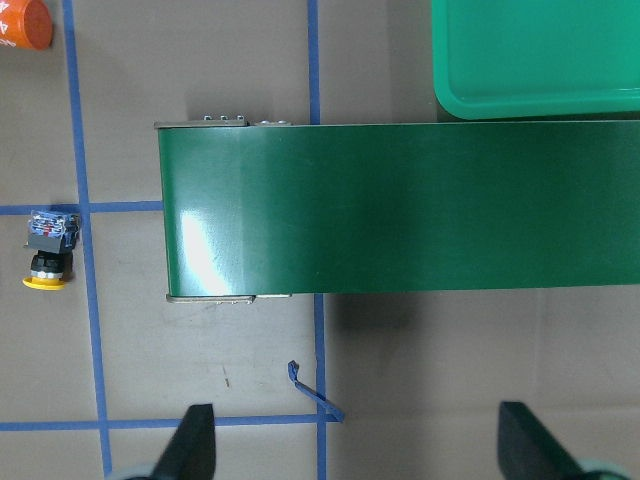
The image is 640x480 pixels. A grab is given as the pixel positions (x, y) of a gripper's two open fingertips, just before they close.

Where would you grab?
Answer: [[18, 256], [96, 248]]

